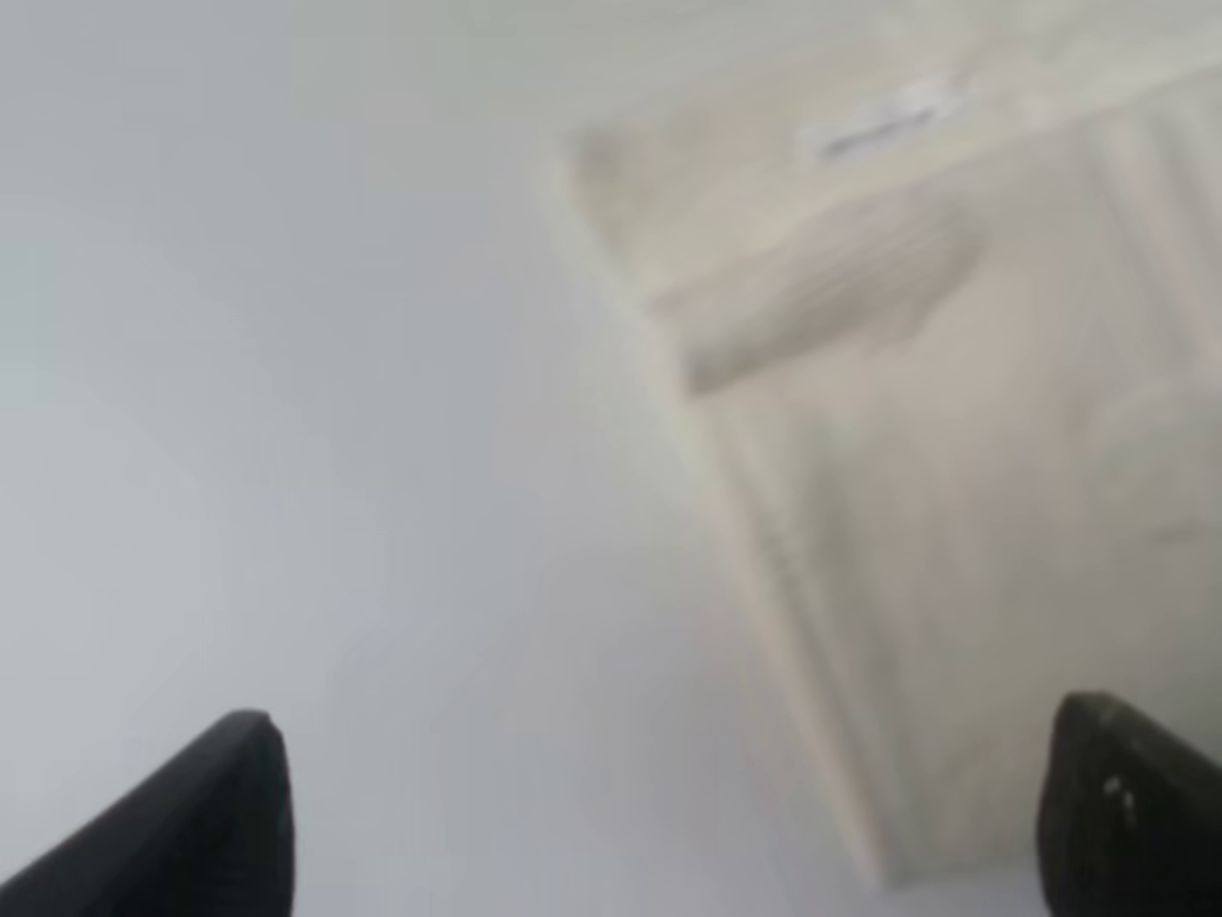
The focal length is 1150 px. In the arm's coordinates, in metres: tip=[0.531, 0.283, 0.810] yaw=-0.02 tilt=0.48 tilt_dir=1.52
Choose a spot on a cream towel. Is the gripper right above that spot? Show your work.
Cream towel: pixel (955, 478)
Spot straight below the gripper: (631, 668)
Error right in the image ≈ 0.057 m
Error up in the image ≈ 0.033 m
Image right, in the arm's axes = (cos(yaw), sin(yaw)) = (cos(-0.02), sin(-0.02)) = (1.000, -0.020)
Image up, in the arm's axes = (-sin(yaw), cos(yaw)) = (0.020, 1.000)
Move = error right × image right + error up × image up = 0.057 × (1.000, -0.020) + 0.033 × (0.020, 1.000) = (0.058, 0.032) m
Goal = tip + move = (0.531, 0.283) + (0.058, 0.032) = (0.589, 0.315) m
Length of the move = √(0.058² + 0.032²) = 0.066 m
Lined up (within 0.02 m)? 0.066 ≥ 0.02, so no
